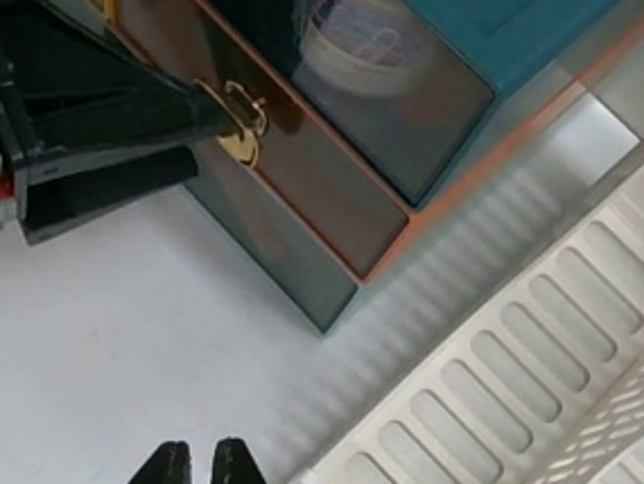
Operator: Pixel 197,59 vs pixel 599,159: is the first one farther from the camera?
1: Yes 2: No
Robot: 2
Operator: Length of the straight line joining pixel 279,428 and pixel 41,213?
1: 16 centimeters 2: 34 centimeters 3: 23 centimeters
Robot: 1
Operator: Length of the straight line joining pixel 599,159 and pixel 197,59?
1: 19 centimeters 2: 27 centimeters
Robot: 2
Operator: which is nearer, pixel 179,35 or pixel 206,360
1: pixel 179,35 2: pixel 206,360
Robot: 1
Operator: i need the depth for pixel 41,213
1: 36 centimeters 2: 66 centimeters
Robot: 1
Operator: how far pixel 206,360 from pixel 414,177
1: 18 centimeters 2: 36 centimeters 3: 5 centimeters 4: 9 centimeters
Robot: 1
Operator: 100 centimeters: is pixel 279,428 farther than that from the camera?
1: Yes 2: No
Robot: 2
